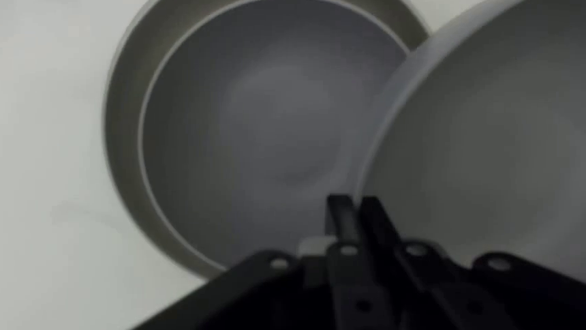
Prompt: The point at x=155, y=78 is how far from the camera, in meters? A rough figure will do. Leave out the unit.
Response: 0.30

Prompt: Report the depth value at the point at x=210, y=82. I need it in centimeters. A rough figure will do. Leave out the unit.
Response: 34

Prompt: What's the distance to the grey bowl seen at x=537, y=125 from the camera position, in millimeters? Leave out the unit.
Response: 245

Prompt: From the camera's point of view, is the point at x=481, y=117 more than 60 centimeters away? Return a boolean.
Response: False

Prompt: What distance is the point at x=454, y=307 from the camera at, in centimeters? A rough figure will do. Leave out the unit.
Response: 10

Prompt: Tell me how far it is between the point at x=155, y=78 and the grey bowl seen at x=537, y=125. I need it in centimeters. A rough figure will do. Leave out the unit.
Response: 21

